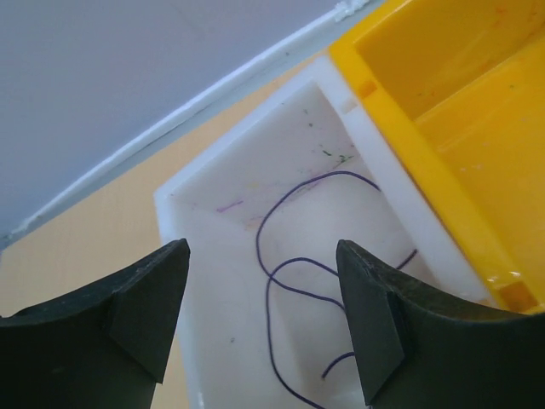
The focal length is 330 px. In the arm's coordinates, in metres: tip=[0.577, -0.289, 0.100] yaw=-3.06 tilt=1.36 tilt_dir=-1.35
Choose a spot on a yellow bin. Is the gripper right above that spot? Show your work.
Yellow bin: at (445, 74)
Going straight down, the gripper lands at: (324, 275)
Gap right in the picture ~ 0.089 m
Gap up in the picture ~ 0.089 m
Picture right, in the arm's axes = (cos(yaw), sin(yaw)) = (cos(-3.06), sin(-3.06)) = (-0.997, -0.082)
Picture up, in the arm's axes = (-sin(yaw), cos(yaw)) = (0.082, -0.997)
Move = gap right * picture right + gap up * picture up = 0.089 * (-0.997, -0.082) + 0.089 * (0.082, -0.997) = (-0.081, -0.096) m
Goal = tip + move = (0.577, -0.289) + (-0.081, -0.096) = (0.496, -0.385) m
Distance to move = sqrt((-0.081)**2 + (-0.096)**2) = 0.126 m
Lined up (within 0.02 m)? 0.126 >= 0.02, so no
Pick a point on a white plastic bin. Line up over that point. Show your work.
White plastic bin: at (311, 129)
Going straight down, the gripper lands at: (324, 275)
Gap right in the picture ~ 0.019 m, after correcting for the viewing angle (in raw pixels, the point is left of the landing spot)
Gap up in the picture ~ 0.069 m
Picture right, in the arm's axes = (cos(yaw), sin(yaw)) = (cos(-3.06), sin(-3.06)) = (-0.997, -0.082)
Picture up, in the arm's axes = (-sin(yaw), cos(yaw)) = (0.082, -0.997)
Move = gap right * picture right + gap up * picture up = 0.019 * (-0.997, -0.082) + 0.069 * (0.082, -0.997) = (-0.013, -0.070) m
Goal = tip + move = (0.577, -0.289) + (-0.013, -0.070) = (0.564, -0.359) m
Distance to move = sqrt((-0.013)**2 + (-0.070)**2) = 0.071 m
Lined up to begin with (within 0.02 m)? 0.071 >= 0.02, so no
